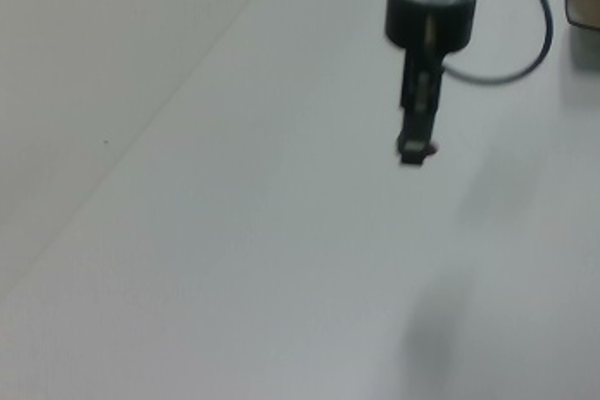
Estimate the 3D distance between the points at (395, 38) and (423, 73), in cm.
3.7
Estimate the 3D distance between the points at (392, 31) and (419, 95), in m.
0.06
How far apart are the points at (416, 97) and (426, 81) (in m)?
0.02
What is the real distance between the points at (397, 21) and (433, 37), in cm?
3.3
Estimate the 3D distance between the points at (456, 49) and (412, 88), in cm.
4.9
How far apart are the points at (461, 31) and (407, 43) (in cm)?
4.5
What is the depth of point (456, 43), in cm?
86.9
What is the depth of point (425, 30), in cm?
85.6
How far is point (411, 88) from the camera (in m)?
0.89
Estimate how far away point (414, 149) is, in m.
0.94
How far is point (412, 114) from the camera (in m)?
0.88
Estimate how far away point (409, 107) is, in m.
0.87
